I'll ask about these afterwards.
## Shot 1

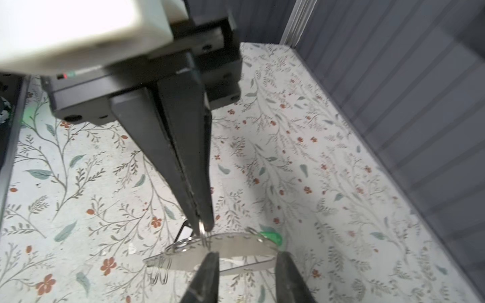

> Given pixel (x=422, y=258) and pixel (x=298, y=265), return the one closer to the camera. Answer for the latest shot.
Closer: pixel (x=298, y=265)
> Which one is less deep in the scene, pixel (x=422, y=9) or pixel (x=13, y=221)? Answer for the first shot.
Pixel (x=13, y=221), by the look of it.
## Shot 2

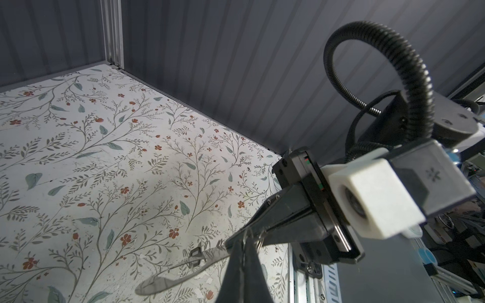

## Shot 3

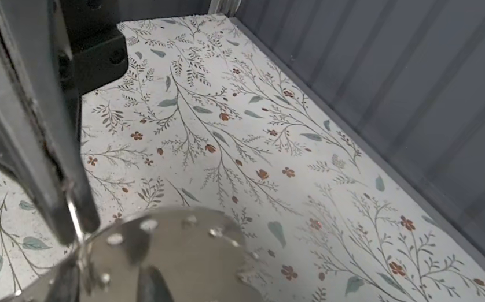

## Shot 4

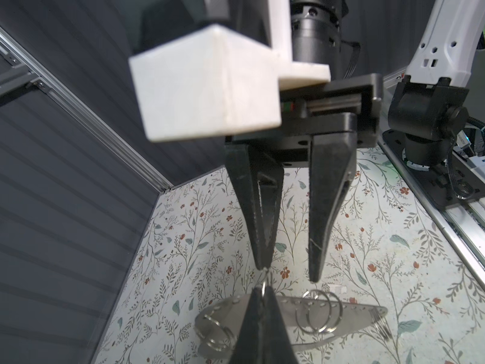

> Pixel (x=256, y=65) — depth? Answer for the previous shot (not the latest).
Roughly 76.7 cm from the viewpoint.
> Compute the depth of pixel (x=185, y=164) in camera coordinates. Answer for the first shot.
Around 12.0 cm.
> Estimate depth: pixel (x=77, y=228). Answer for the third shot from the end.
Pixel (x=77, y=228) sits about 27.0 cm away.
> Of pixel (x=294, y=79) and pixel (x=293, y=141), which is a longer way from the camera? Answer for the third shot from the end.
I think pixel (x=293, y=141).
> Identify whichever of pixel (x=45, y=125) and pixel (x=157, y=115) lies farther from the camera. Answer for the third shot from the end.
Pixel (x=157, y=115) is the farther one.
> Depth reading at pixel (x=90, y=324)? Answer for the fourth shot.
That's 52.8 cm.
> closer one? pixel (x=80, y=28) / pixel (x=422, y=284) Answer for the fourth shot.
Pixel (x=422, y=284) is in front.
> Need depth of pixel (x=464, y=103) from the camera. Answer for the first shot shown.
I'd estimate 42.9 cm.
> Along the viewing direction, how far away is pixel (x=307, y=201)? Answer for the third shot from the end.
The depth is 14.7 cm.
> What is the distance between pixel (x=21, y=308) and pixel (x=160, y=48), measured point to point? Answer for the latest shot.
Approximately 62.8 cm.
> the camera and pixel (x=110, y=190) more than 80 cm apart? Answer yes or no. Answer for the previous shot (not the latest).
No.
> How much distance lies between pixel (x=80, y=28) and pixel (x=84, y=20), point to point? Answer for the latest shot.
~2.3 cm
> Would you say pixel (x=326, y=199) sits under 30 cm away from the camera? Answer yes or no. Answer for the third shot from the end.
Yes.
